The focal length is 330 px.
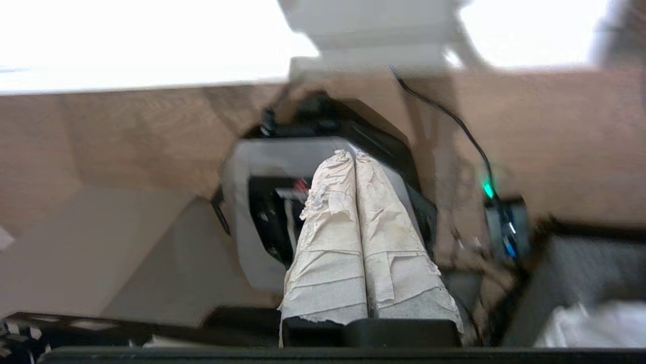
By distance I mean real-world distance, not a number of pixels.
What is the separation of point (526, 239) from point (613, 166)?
0.279 m

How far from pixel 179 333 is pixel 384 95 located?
0.676 m

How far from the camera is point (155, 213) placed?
44.19 inches

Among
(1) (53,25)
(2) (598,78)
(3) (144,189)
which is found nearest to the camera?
(1) (53,25)

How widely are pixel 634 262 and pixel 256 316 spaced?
0.858m

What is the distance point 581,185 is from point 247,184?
0.862 meters

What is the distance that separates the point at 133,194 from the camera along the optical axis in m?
1.218

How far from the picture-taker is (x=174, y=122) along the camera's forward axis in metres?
1.048

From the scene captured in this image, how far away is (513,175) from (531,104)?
0.203 meters

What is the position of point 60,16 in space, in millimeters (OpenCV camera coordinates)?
(-166, -105, 200)

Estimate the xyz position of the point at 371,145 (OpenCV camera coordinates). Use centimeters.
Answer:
(9.9, -7.9, 68.3)

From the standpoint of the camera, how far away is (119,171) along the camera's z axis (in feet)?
3.974

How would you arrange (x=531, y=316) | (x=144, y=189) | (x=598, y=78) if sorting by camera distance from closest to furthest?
(x=598, y=78) < (x=531, y=316) < (x=144, y=189)

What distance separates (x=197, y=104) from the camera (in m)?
0.982

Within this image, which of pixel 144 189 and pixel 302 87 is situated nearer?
pixel 302 87

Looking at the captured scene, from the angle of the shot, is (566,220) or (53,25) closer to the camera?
(53,25)

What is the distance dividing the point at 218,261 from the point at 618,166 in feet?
3.810

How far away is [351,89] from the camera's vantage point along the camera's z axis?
83.6cm

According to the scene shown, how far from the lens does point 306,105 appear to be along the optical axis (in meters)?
0.838

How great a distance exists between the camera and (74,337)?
1.511 feet

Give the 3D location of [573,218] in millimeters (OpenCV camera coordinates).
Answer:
(698, 98, 894)

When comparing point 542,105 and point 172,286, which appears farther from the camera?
point 172,286

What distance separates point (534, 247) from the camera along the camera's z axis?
976 millimetres
